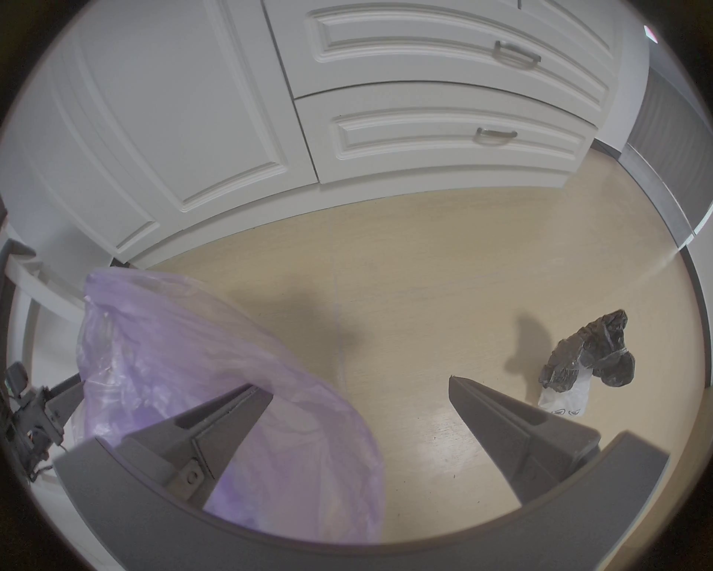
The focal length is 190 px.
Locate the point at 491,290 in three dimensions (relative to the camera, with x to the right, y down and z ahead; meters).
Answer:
(0.252, 0.009, 0.316)

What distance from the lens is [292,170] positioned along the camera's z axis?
34.8cm

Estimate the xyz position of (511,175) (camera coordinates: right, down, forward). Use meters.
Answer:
(0.426, -0.302, 0.394)

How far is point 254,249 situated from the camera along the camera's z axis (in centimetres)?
44.3

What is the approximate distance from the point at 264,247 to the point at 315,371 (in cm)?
31.7

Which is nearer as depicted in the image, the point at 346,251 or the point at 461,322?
the point at 461,322

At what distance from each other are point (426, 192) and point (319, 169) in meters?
0.273

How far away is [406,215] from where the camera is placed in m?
0.423

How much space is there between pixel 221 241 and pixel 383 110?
0.522m

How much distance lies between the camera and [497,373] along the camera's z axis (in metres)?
0.253

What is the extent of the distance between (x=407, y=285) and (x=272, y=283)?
273mm

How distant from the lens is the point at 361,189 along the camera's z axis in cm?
42.5

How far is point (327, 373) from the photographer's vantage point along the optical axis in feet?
0.971

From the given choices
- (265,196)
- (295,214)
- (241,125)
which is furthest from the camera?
(295,214)

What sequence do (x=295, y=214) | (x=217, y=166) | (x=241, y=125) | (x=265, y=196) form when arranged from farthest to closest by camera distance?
(x=295, y=214), (x=265, y=196), (x=217, y=166), (x=241, y=125)

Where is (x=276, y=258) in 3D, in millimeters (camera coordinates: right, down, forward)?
(-183, -63, 418)

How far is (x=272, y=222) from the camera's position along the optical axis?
47.6cm

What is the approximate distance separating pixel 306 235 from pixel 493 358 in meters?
0.449

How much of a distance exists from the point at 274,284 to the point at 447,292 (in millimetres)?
341

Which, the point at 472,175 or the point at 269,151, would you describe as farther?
the point at 472,175

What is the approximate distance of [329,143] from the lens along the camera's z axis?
309 millimetres

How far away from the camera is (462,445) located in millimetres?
213

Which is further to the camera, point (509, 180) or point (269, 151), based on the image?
point (509, 180)
